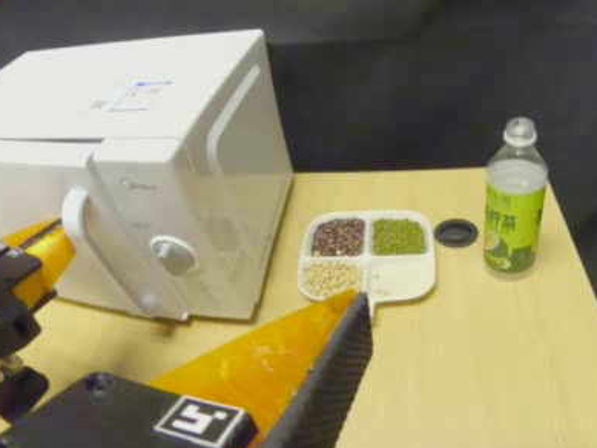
Let me check the distance from the spot at (339, 82) to the spot at (573, 217). (Unit: mm) -> 548 mm
Let me check the distance from the spot at (514, 405) to the spot at (149, 102). (Unit: mm) -> 467 mm
Let me check the distance from the spot at (399, 163) to the spot at (422, 309). (Unit: mm) -> 416 mm
What's the range from the camera to the spot at (514, 405)? (Unit: mm) -> 396 mm
Of the two, the spot at (458, 413) and the spot at (422, 309), which is closest to the camera? -> the spot at (458, 413)
I'd like to know which is nearer the camera: the spot at (399, 163) or the spot at (149, 102). -> the spot at (149, 102)
What is the distance between the camera and the spot at (339, 82)? (Unit: mm) -> 775 mm
How far does the camera sit from the spot at (573, 217)? (Unit: mm) -> 865 mm
